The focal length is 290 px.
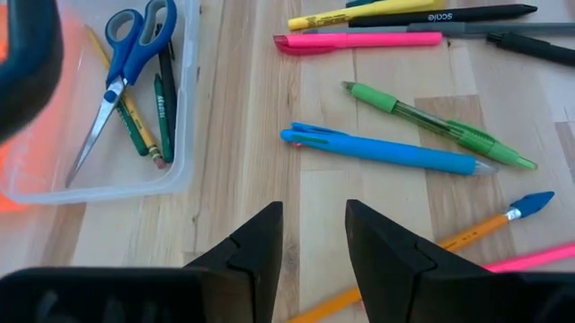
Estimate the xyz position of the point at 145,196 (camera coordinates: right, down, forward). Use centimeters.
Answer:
(-11.5, 2.5, 23.1)

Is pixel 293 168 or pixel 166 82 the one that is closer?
pixel 293 168

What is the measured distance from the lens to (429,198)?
19.8cm

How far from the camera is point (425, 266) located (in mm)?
60

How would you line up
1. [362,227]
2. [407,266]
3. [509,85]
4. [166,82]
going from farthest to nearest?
[166,82]
[509,85]
[362,227]
[407,266]

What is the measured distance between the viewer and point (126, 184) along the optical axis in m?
0.24

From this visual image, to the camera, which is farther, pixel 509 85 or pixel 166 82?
pixel 166 82

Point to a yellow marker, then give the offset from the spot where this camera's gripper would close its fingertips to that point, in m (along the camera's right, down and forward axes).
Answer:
(360,13), offset (0.052, -0.152, 0.144)

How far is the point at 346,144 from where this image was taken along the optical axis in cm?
20.8

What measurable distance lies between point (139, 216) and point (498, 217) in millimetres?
253

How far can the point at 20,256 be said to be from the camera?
23.0cm

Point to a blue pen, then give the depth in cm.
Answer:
(382, 152), 20.3 cm

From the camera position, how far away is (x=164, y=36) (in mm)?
260

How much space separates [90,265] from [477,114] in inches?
12.25

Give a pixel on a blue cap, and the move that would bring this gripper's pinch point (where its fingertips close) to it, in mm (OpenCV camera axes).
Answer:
[532,205], offset (142, 6, 71)

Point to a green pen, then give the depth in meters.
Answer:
(441,127), 0.207 meters

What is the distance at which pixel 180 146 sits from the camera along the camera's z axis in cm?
20.8

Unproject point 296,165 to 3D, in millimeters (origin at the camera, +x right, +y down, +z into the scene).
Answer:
(5, 0, 221)

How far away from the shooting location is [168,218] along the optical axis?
0.728ft

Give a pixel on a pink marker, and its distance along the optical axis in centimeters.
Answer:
[360, 40], 24.3 centimeters

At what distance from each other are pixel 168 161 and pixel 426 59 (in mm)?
224

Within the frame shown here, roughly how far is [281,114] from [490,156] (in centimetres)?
15.4
